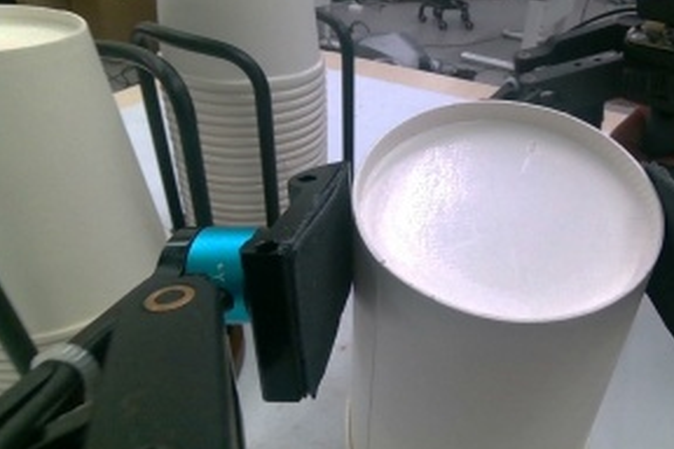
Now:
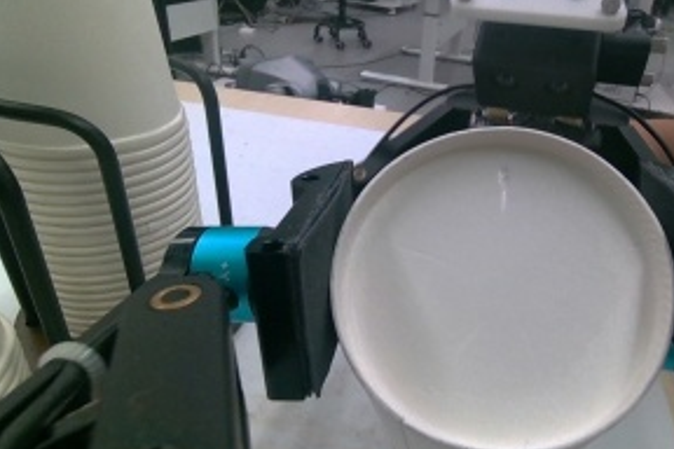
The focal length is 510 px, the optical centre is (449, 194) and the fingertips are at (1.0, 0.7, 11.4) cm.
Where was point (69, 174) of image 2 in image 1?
[228, 106]
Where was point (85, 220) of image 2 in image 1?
[238, 152]
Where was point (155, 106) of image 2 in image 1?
[302, 50]
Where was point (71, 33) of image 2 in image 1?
out of view
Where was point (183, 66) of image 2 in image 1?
[325, 17]
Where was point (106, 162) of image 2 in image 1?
[261, 97]
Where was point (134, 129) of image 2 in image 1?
[283, 70]
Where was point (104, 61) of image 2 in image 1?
[265, 3]
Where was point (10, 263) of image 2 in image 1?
[172, 185]
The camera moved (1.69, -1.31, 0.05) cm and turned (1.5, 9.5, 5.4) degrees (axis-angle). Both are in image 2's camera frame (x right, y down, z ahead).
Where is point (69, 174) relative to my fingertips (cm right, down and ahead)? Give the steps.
Same point in image 1: (228, 106)
Lens distortion: too large to triangulate
Depth by eye: about 19.6 cm
Right of the camera: about -14.8 cm
Down from the camera: about -0.8 cm
Offset = (right, down, depth) - fingertips = (-14.8, -0.8, 19.6) - (1.0, 0.7, 11.4) = (-15.8, -1.5, 8.2) cm
Between the fingers? no
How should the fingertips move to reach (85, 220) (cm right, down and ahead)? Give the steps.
Same point in image 1: (238, 152)
Lens distortion: small
Corrected for the turn = (238, 152) rotated by (-1.5, -9.5, -5.4) degrees = (128, 188)
Disparity in x = 128 - 85 = 43 px
Pixels from centre = 128 - 449 = -321 px
Depth = (focal length * move right - pixels from centre * move ahead) / disparity = (510 * 1.69 - (-321) * 0.05) / 43 = (861.9 - (-16.05)) / 43 = 877.95 / 43 = 20.4 cm
Right of the camera: about -14.7 cm
Down from the camera: about 1.1 cm
Offset = (right, down, depth) - fingertips = (-14.7, 1.1, 20.4) - (1.0, 0.7, 11.4) = (-15.7, 0.4, 9.0) cm
Between the fingers? no
